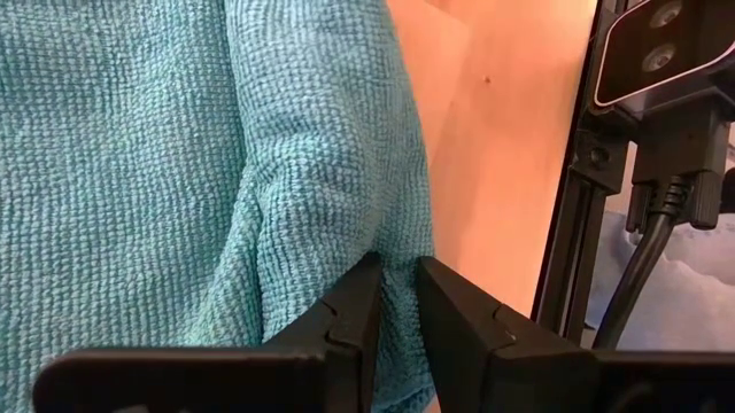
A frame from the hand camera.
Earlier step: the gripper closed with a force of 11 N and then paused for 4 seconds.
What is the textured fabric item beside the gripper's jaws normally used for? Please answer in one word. Drying
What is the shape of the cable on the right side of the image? The cable is long, thin and gently curved.
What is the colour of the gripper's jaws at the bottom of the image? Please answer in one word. Black
how far is the surface at column 373, row 29 from the teal cloth seen at column 207, row 161 in real life Around 59 mm, point to point.
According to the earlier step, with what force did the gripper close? A force of 11 N
